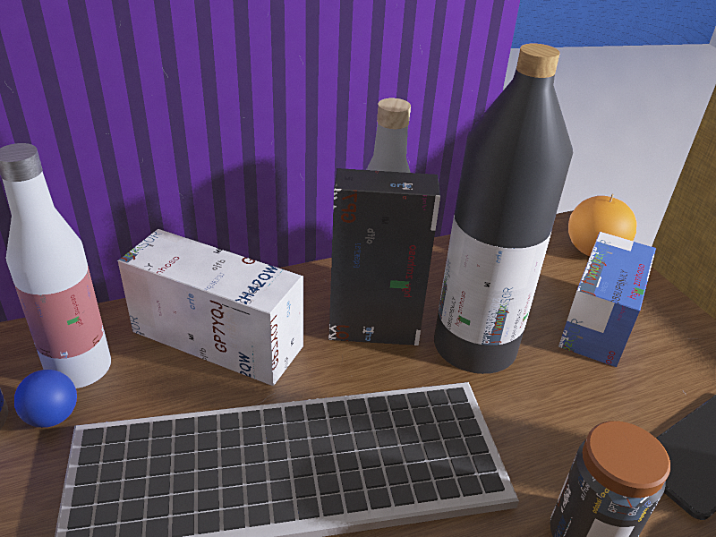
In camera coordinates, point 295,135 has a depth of 97.8 centimetres.
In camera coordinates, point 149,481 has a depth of 52.9 centimetres.
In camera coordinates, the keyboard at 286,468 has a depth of 54.5 centimetres.
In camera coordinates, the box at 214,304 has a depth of 60.5 centimetres.
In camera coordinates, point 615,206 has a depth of 79.3 centimetres.
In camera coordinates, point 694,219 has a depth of 97.0 centimetres.
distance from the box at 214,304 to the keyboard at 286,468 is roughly 16.1 centimetres
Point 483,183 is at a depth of 54.5 centimetres.
